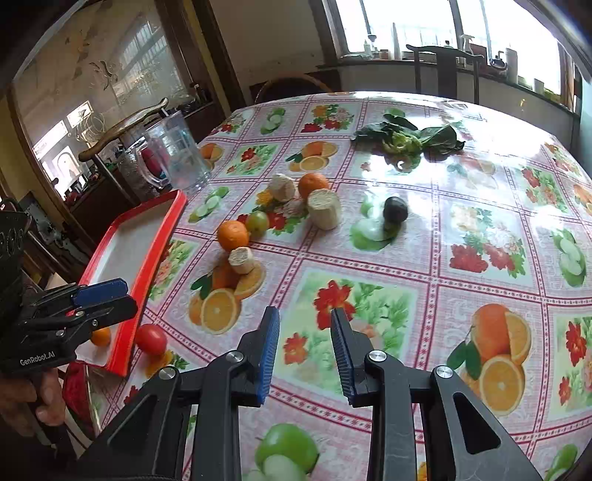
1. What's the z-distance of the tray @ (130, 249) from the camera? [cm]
31.4 cm
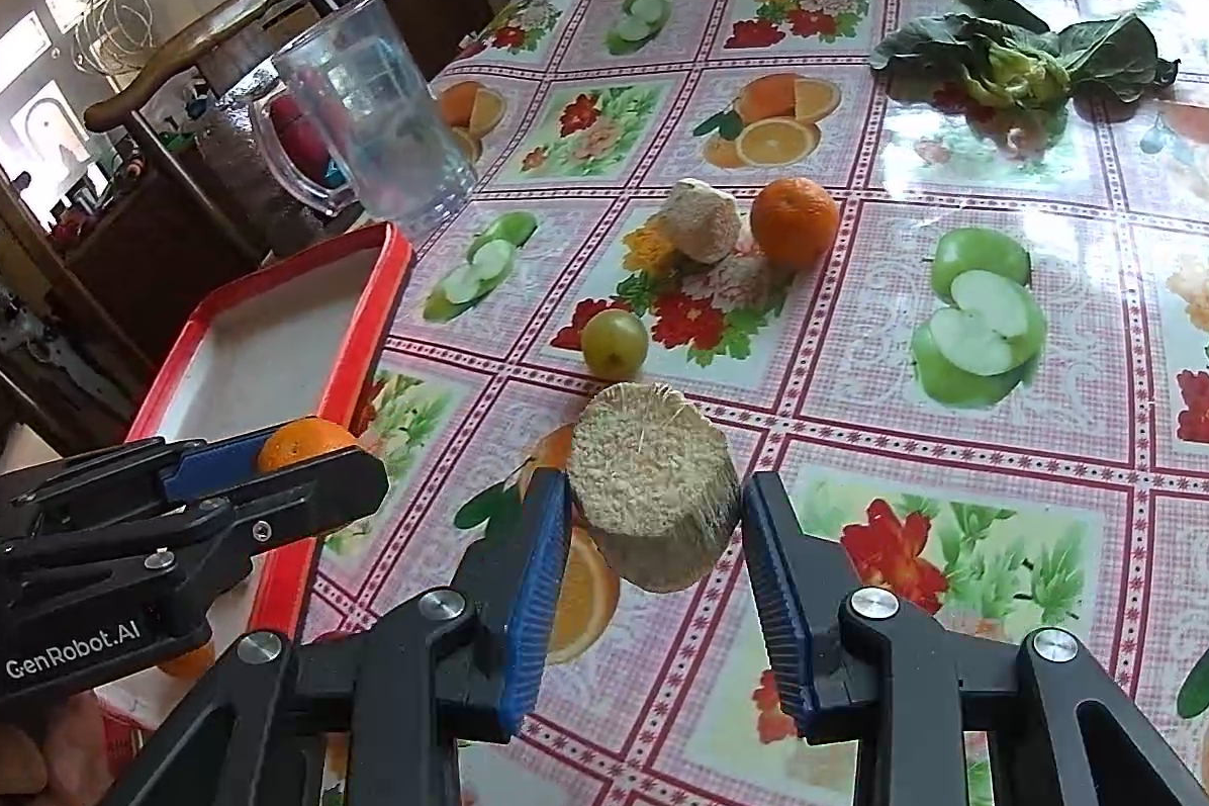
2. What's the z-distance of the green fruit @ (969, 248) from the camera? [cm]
22.7 cm
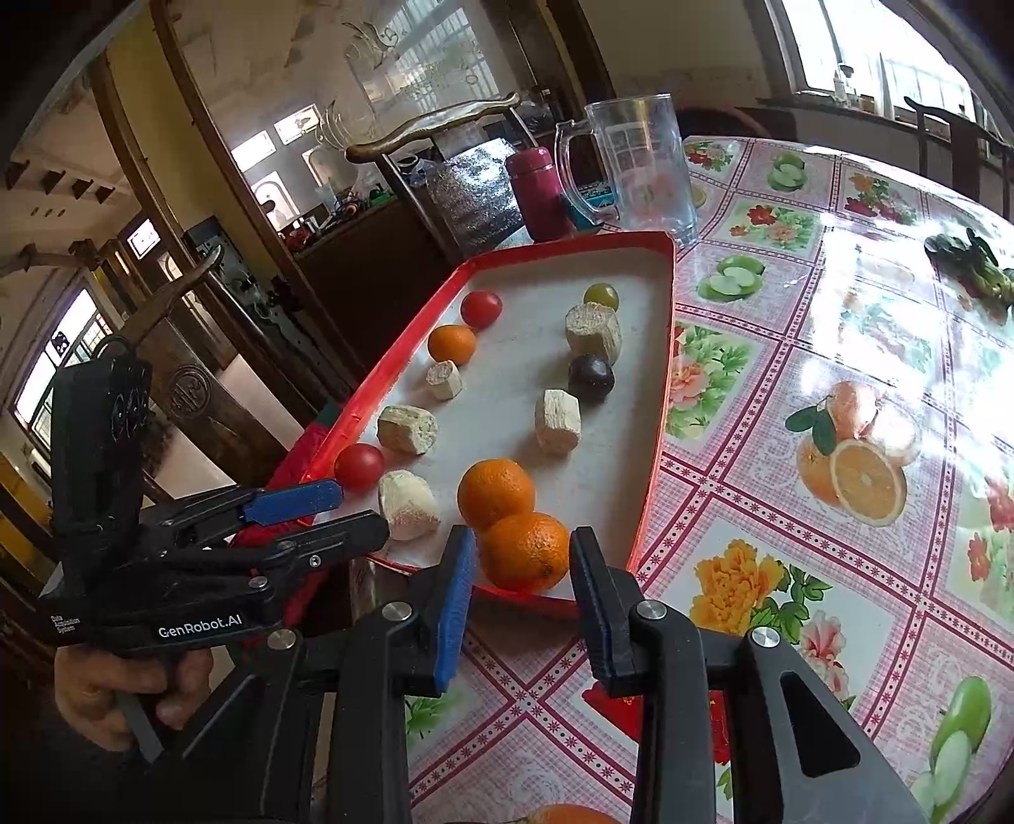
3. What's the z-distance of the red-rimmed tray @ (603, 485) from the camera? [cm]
18.1 cm
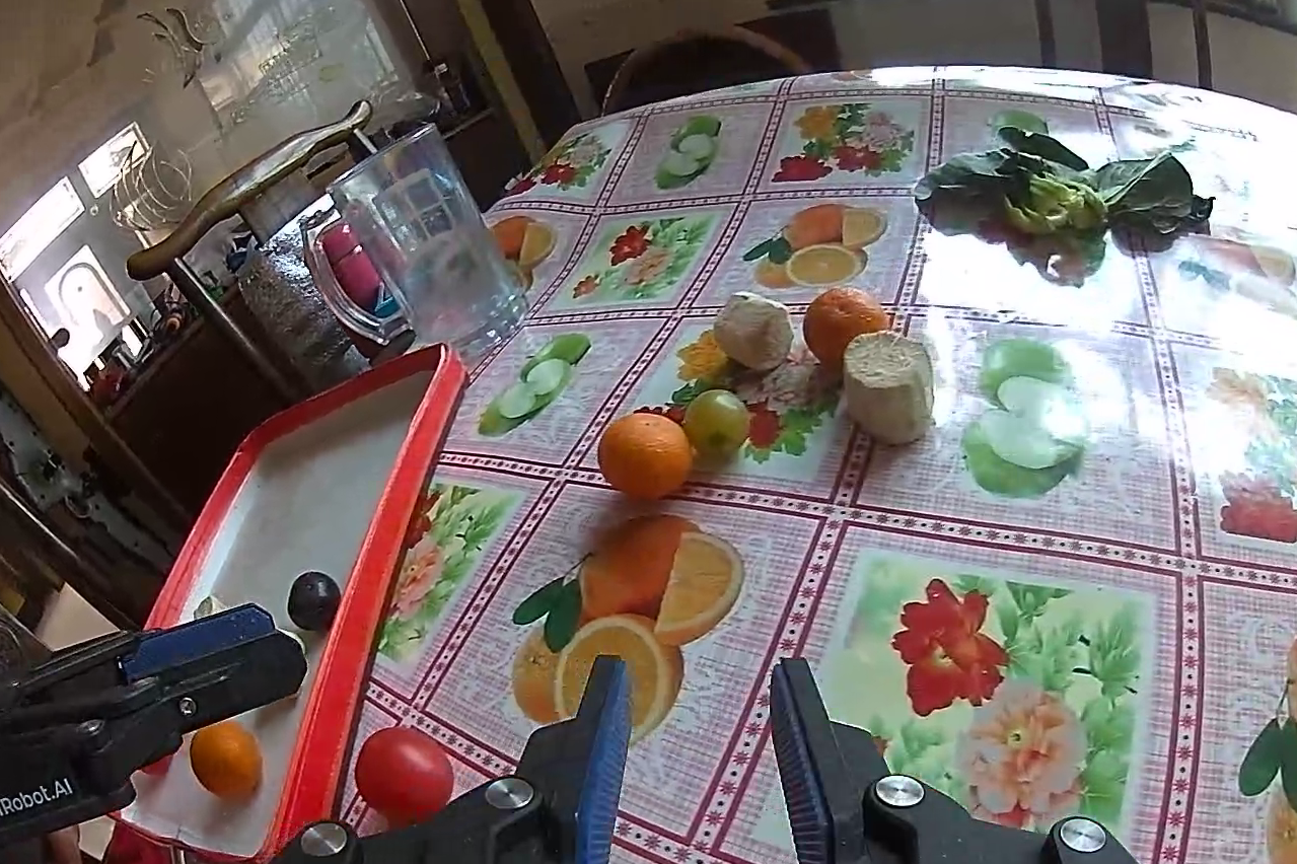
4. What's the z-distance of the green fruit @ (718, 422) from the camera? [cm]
23.4 cm
